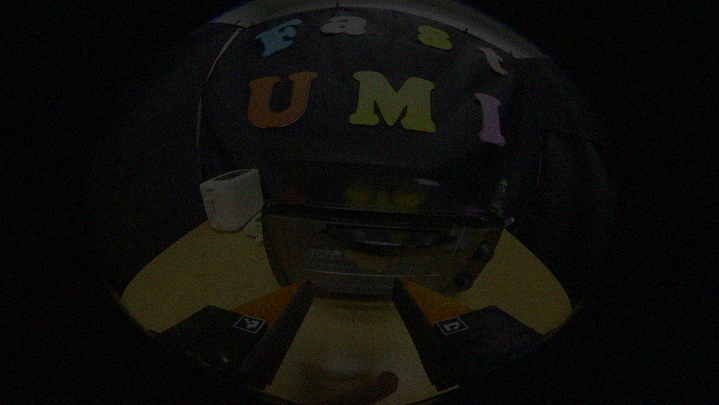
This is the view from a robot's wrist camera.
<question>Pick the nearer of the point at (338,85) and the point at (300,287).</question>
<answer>point at (300,287)</answer>
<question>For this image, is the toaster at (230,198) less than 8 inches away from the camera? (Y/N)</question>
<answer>N</answer>
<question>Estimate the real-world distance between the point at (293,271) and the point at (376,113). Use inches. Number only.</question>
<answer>23.8</answer>
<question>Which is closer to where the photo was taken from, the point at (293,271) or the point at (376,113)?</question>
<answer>point at (293,271)</answer>
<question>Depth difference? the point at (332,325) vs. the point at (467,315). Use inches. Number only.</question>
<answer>5.5</answer>
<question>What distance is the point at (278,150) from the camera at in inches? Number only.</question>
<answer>23.2</answer>
